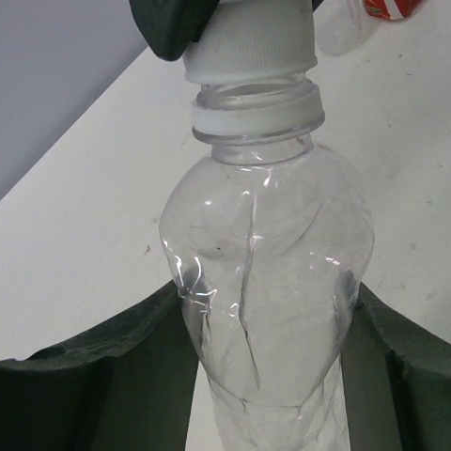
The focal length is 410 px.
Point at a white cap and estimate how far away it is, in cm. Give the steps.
Location: (256, 46)
Edge pixels: (191, 44), (313, 34)
Size in pixels = √((313 - 191)² + (44 - 34)²) = 122 px
True size ≈ 2.5 cm
Depth = focal length · true size / size in pixels = 410 · 2.5 / 122 = 8.4 cm
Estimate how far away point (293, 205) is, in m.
0.094
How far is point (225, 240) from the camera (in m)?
0.097
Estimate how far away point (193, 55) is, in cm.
8.3
